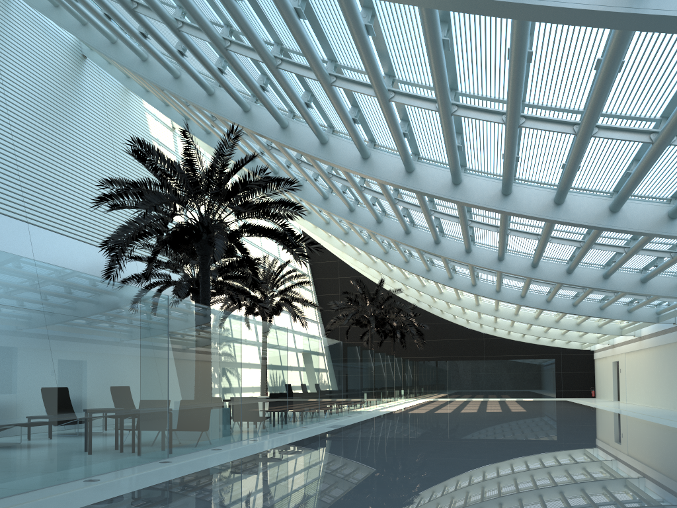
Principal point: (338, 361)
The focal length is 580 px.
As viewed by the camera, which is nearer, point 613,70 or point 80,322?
point 613,70

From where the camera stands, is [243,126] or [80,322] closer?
[80,322]

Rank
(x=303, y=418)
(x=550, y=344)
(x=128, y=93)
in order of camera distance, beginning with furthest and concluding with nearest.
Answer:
(x=550, y=344), (x=128, y=93), (x=303, y=418)

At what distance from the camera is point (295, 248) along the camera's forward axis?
12.4 metres

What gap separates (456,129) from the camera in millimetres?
9538

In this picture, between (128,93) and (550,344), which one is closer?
(128,93)

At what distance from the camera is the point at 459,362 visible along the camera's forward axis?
39968 mm

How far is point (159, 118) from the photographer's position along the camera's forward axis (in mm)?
25383

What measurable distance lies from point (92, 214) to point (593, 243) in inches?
597

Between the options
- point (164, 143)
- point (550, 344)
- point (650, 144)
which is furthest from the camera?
point (550, 344)

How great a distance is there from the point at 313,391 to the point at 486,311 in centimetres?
1450

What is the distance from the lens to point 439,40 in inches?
253

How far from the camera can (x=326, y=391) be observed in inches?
723

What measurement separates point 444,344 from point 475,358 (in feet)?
7.74

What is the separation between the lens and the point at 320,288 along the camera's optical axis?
44.1 m

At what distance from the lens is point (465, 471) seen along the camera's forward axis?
26.1 ft

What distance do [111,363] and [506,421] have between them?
43.4 feet

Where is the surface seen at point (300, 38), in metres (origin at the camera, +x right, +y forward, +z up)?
(-0.49, 7.48, 4.20)

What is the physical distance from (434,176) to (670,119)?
4846 millimetres

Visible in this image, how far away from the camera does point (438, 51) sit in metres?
6.62

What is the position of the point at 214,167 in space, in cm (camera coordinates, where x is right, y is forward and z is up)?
(-275, 1279, 430)

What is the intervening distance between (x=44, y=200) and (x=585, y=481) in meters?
16.4

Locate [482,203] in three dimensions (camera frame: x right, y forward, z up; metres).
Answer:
(2.74, 10.93, 2.99)
